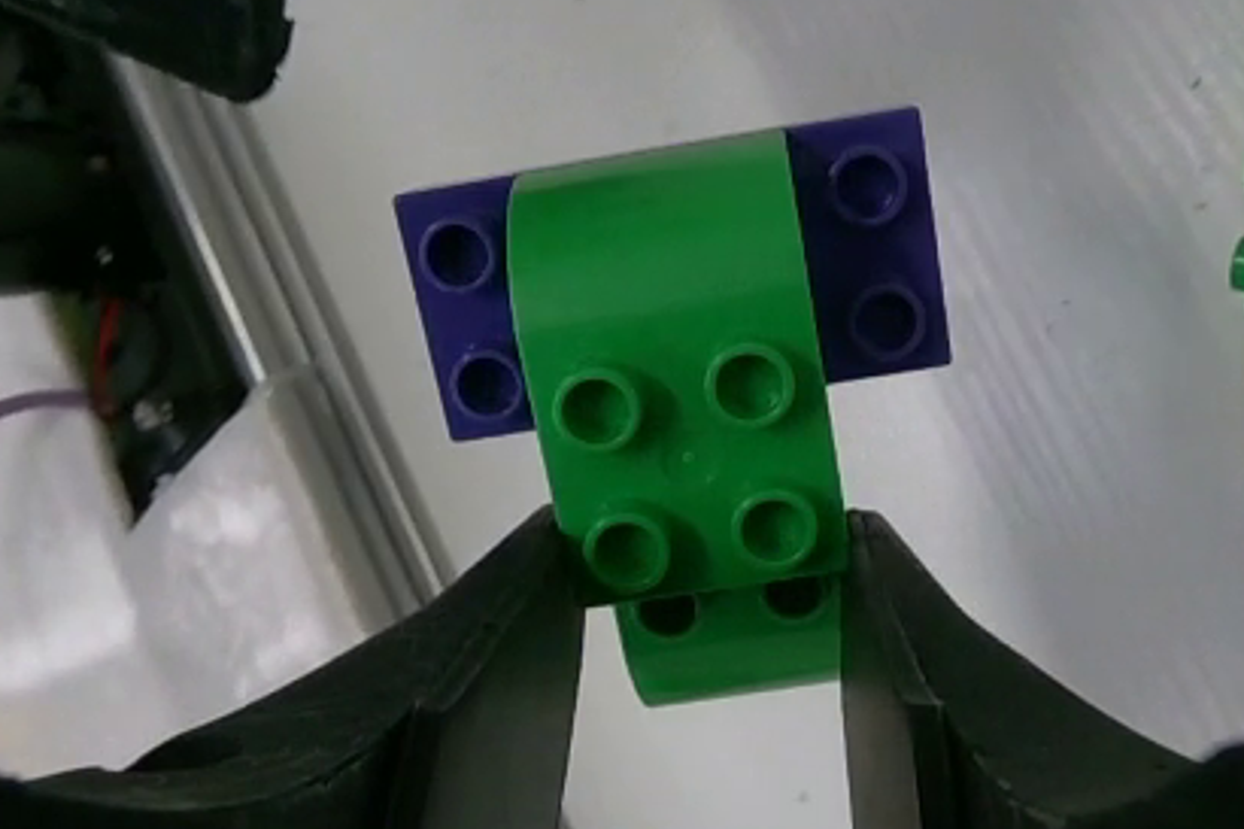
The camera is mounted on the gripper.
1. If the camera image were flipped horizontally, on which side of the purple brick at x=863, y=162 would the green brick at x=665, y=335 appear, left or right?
right
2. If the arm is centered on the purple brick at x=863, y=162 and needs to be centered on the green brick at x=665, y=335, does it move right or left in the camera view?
left
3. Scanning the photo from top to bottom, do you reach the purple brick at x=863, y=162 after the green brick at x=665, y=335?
no
